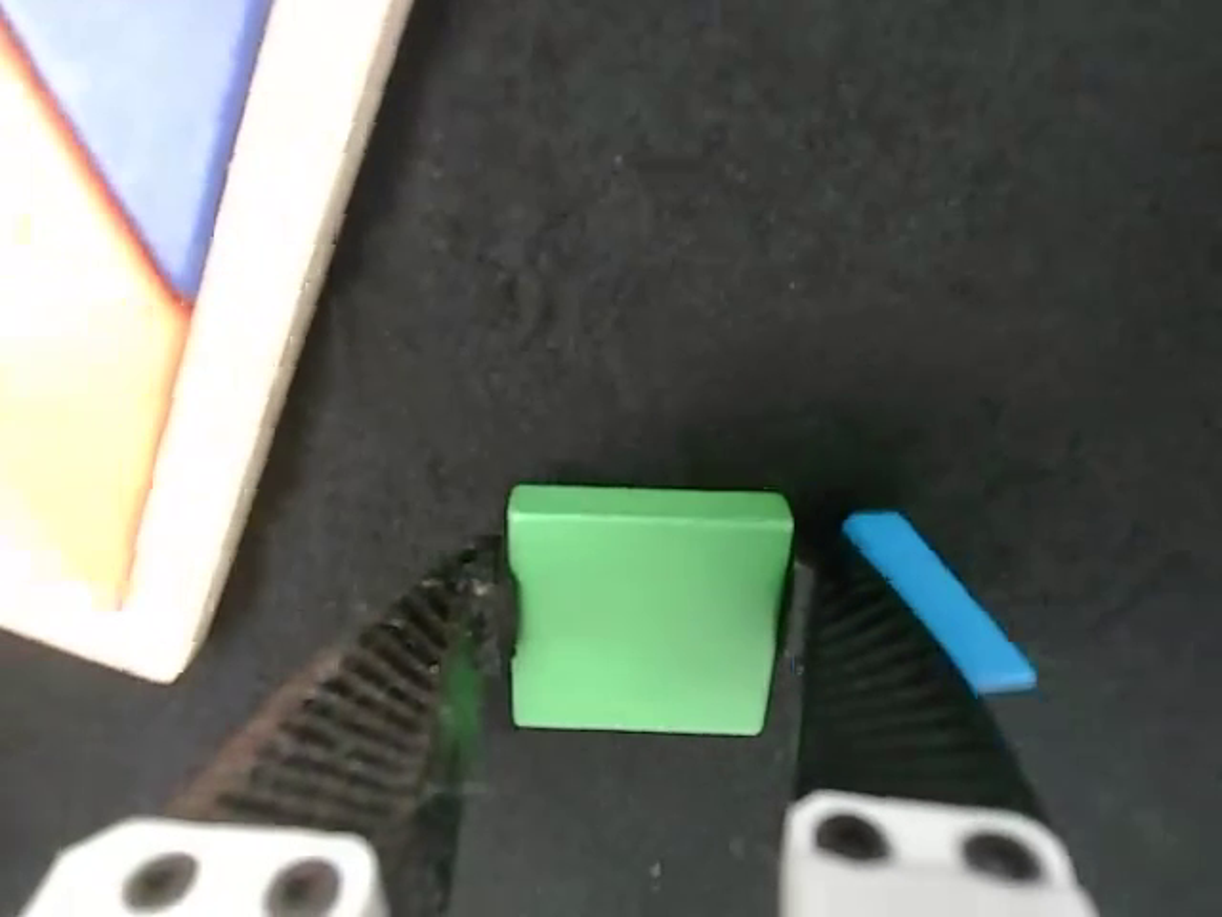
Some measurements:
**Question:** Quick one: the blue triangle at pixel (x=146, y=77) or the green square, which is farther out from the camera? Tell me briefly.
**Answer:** Farther: the green square

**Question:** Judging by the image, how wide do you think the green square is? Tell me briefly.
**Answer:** Something like 3.7 cm.

